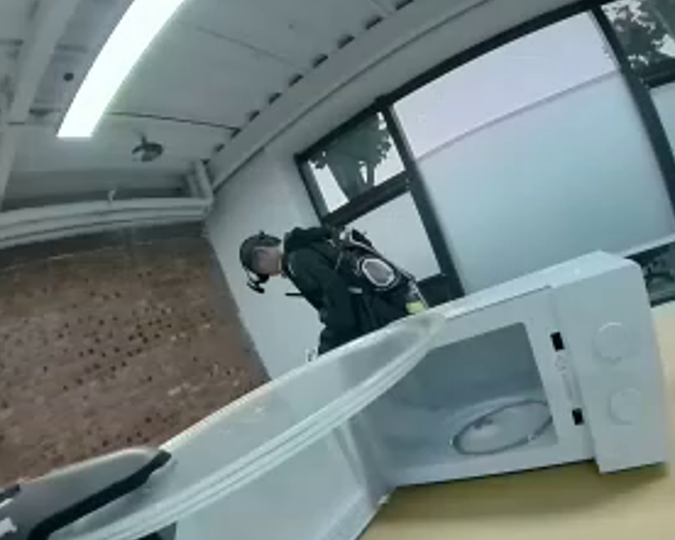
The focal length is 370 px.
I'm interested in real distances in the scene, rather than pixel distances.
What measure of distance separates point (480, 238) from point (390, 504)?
2.495m

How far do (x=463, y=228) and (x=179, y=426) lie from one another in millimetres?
2758

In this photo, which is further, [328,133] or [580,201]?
[328,133]

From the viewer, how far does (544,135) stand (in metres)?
2.373

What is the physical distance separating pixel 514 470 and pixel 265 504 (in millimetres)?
355

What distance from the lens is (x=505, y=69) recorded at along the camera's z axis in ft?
8.125

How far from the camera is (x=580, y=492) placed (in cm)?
32.6

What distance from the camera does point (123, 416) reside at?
253.4 centimetres

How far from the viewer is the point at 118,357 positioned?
2.741 meters

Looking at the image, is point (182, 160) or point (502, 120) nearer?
point (502, 120)

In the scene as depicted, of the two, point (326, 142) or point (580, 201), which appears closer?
point (580, 201)

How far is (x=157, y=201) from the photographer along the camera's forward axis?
3.358 meters

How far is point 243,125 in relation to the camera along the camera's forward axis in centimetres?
336.9

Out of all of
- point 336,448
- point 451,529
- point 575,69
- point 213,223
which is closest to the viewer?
point 451,529

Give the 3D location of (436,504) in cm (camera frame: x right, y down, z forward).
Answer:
(13.7, 33.4, 44.3)

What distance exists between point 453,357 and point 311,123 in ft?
9.489

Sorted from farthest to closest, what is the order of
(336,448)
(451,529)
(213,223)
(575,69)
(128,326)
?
1. (213,223)
2. (128,326)
3. (575,69)
4. (336,448)
5. (451,529)

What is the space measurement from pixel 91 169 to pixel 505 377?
3339 mm

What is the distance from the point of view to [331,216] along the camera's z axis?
3.427 m

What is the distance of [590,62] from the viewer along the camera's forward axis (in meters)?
2.133

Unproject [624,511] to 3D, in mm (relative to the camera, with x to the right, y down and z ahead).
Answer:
(307, 244, 261)

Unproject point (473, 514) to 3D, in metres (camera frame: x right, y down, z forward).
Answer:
(0.172, 0.313, 0.384)

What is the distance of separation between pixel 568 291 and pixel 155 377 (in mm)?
3183
